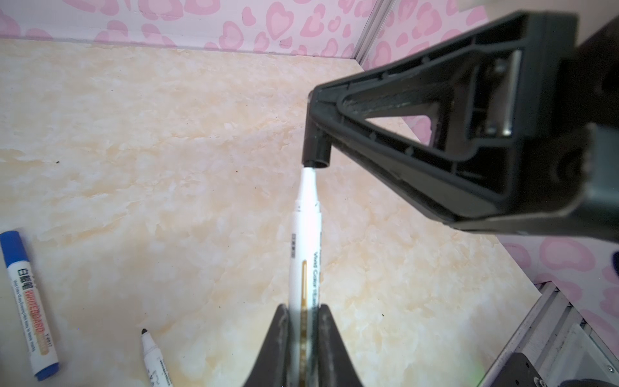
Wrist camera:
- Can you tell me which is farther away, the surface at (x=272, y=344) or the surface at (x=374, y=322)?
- The surface at (x=374, y=322).
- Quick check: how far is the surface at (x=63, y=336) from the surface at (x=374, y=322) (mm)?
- 335 millimeters.
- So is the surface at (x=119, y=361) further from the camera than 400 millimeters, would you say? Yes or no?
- No.
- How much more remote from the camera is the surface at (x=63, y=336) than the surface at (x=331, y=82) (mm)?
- 101 millimeters.
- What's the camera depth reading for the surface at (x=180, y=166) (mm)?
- 320 millimeters.
